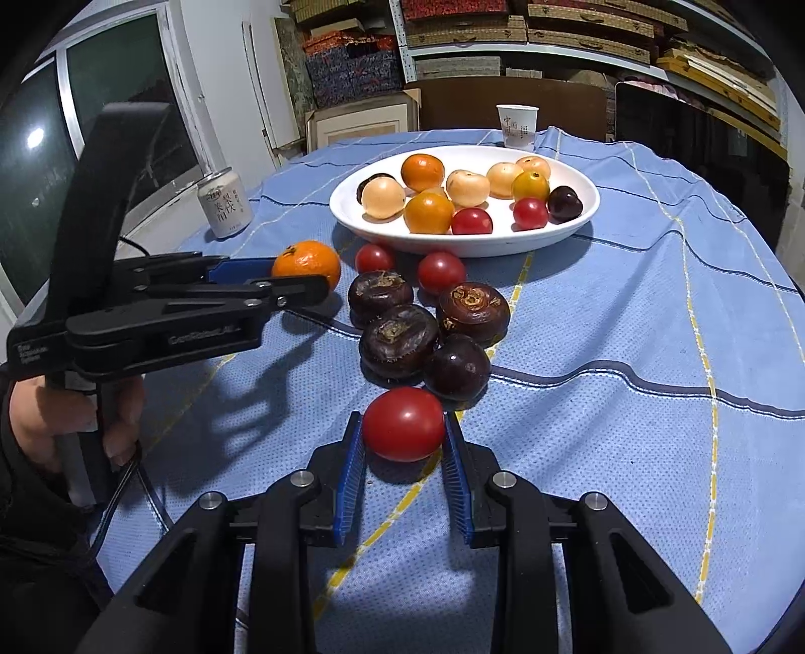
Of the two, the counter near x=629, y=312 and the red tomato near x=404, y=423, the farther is the counter.
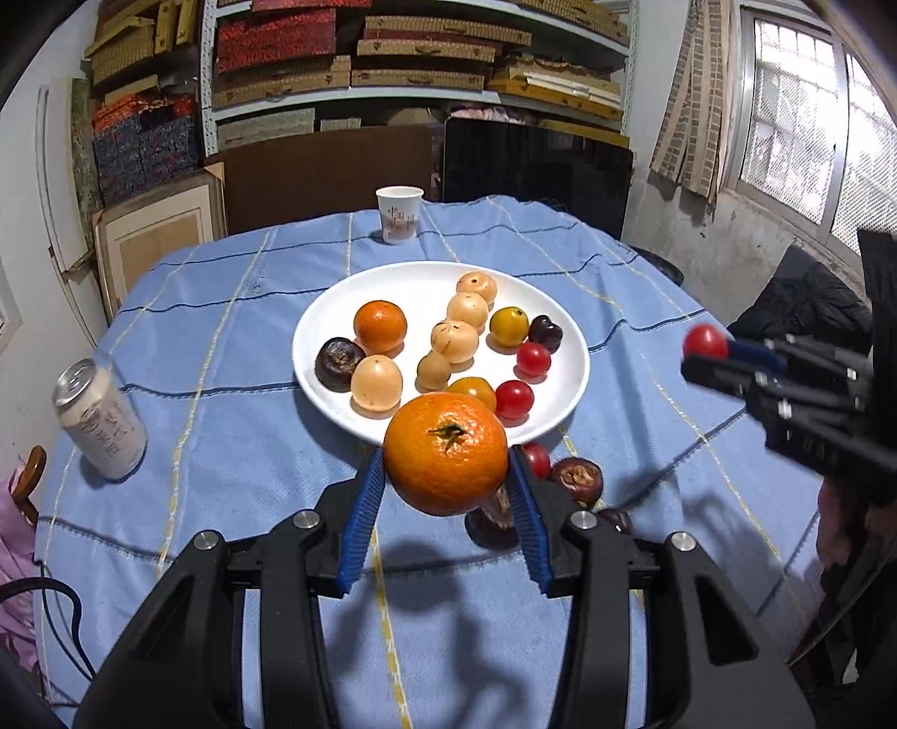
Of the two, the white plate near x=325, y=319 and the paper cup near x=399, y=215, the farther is the paper cup.
